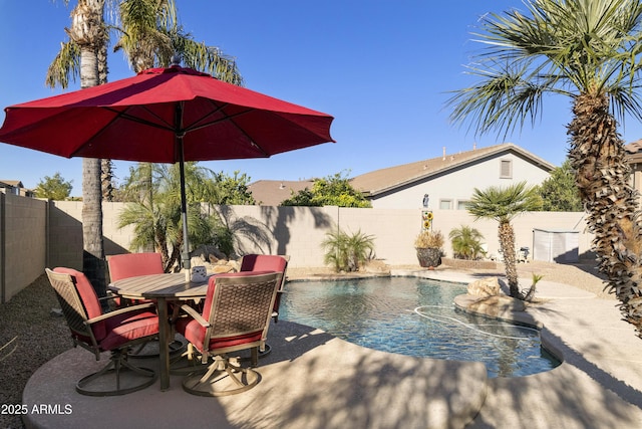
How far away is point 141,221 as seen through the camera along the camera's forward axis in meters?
11.3

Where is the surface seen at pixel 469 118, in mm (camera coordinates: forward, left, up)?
(3996, -1345, 869)

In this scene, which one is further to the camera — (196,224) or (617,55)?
(196,224)

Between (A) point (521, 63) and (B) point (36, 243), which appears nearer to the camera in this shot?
(A) point (521, 63)

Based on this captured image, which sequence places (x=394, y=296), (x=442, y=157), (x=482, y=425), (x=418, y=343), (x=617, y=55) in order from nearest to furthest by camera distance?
(x=617, y=55), (x=482, y=425), (x=418, y=343), (x=394, y=296), (x=442, y=157)

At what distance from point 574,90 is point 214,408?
3735 mm

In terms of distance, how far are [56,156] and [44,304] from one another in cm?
384

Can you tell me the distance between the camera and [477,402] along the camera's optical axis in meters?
3.60

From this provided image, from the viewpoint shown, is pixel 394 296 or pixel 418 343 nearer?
pixel 418 343

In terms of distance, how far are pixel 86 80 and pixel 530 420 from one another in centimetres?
835

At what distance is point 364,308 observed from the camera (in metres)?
8.91

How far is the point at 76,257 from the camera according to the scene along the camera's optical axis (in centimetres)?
1261

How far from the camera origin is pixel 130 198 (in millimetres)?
11883

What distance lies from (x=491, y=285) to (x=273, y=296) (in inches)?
272

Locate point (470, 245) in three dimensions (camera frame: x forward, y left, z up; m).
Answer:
(16.56, -5.61, -1.16)

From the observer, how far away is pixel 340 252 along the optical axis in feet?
46.5

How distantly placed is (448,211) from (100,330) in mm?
15391

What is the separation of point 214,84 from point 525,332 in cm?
629

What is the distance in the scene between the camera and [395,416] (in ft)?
10.7

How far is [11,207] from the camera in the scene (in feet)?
25.8

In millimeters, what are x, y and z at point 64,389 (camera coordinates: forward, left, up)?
(3791, 2195, -1495)

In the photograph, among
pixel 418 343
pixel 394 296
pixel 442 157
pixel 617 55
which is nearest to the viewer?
pixel 617 55

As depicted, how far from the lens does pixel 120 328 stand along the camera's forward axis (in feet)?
12.7
